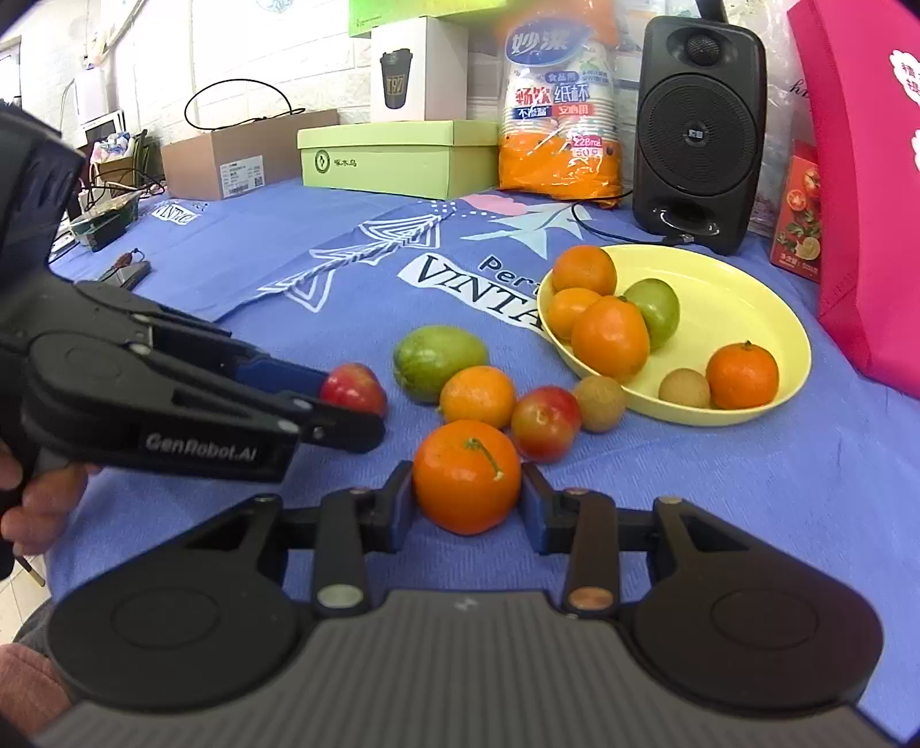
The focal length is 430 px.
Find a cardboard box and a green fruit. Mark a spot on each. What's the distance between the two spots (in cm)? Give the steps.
Cardboard box: at (423, 159), depth ~ 44.3 cm
Green fruit: at (429, 354), depth ~ 19.8 cm
Offset across the image ~ 23.2 cm
Depth offset = 44.3 - 19.8 = 24.5 cm
Straight-line distance = sqrt(offset across the image**2 + depth offset**2) = sqrt(23.2**2 + 24.5**2) = 33.7 cm
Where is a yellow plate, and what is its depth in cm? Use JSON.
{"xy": [726, 307], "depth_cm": 27.2}
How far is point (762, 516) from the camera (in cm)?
14.3
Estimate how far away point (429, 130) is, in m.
0.416
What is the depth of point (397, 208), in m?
0.416
